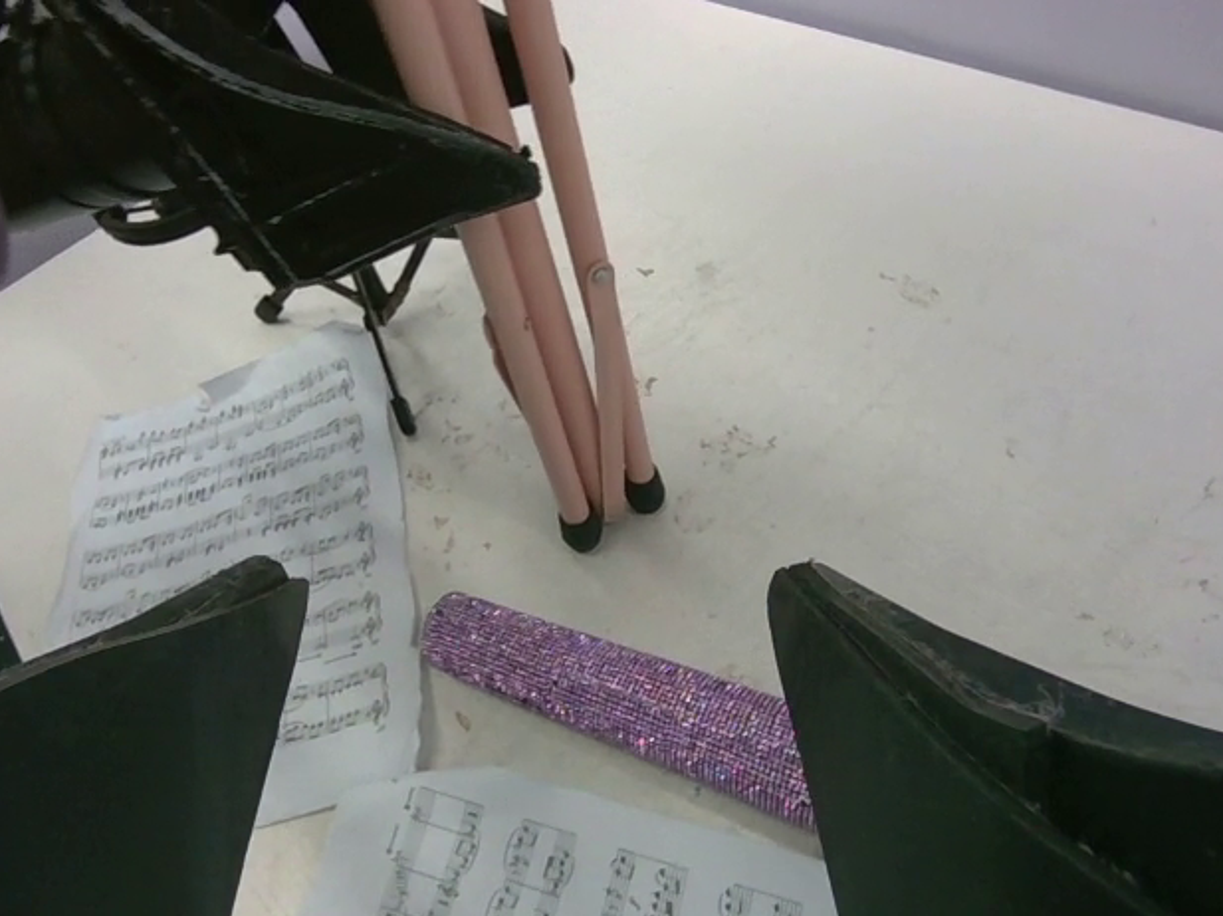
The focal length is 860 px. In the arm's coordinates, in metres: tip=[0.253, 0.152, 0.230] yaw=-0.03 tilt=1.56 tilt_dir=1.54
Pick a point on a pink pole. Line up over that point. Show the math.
Pink pole: at (510, 318)
Where the gripper would land: (678, 898)
Error right in the image: about -0.025 m
Error up in the image: about 0.150 m
Image right, in the arm's axes = (cos(yaw), sin(yaw)) = (cos(-0.03), sin(-0.03)) = (1.000, -0.030)
Image up, in the arm's axes = (-sin(yaw), cos(yaw)) = (0.030, 1.000)
Move = error right * image right + error up * image up = -0.025 * (1.000, -0.030) + 0.150 * (0.030, 1.000) = (-0.021, 0.151) m
New position = tip + move = (0.253, 0.152) + (-0.021, 0.151) = (0.232, 0.303) m
Distance to move = sqrt((-0.021)^2 + 0.151^2) = 0.152 m
Lined up before the move (within 0.02 m)? 0.152 >= 0.02, so no
